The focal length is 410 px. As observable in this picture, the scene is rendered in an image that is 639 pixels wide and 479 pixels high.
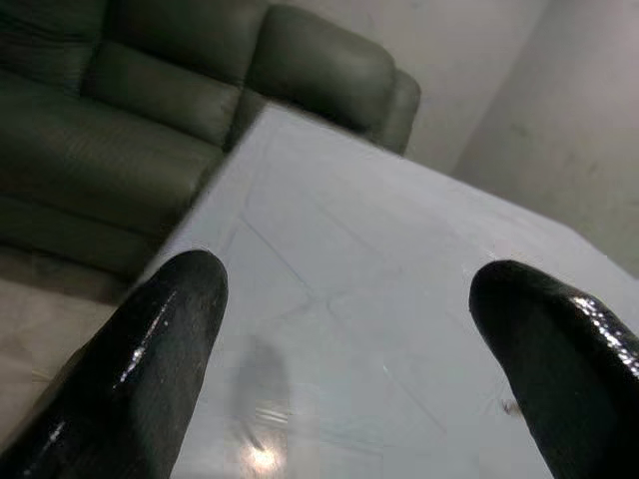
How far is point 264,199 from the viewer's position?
37.4 centimetres

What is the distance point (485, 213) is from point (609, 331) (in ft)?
2.35

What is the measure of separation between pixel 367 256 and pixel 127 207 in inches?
30.26

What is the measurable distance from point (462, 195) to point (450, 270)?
0.41 metres

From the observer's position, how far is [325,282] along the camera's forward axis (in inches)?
11.29

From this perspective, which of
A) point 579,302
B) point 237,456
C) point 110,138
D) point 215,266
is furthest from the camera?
point 110,138

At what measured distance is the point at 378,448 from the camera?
18.0cm

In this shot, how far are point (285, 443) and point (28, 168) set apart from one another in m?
0.98

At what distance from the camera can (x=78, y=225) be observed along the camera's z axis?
0.97 meters

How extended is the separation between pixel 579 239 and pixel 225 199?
2.614ft

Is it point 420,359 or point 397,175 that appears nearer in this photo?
point 420,359

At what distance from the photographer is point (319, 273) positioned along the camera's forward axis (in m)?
0.29

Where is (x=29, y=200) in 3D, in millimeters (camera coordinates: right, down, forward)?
(-682, -93, 922)

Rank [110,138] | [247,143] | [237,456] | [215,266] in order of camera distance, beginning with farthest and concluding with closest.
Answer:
1. [110,138]
2. [247,143]
3. [237,456]
4. [215,266]

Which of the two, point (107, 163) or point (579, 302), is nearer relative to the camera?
point (579, 302)

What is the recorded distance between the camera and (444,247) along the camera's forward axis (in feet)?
1.53

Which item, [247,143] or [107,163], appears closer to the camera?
[247,143]

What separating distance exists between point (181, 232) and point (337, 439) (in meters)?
0.17

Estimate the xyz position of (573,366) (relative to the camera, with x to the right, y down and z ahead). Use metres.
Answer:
(0.042, 0.021, 0.067)

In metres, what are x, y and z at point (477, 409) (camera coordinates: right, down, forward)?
(0.089, 0.098, 0.232)

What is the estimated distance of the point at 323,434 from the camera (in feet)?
0.57

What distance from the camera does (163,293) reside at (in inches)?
2.88

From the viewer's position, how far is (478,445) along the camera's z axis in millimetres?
207
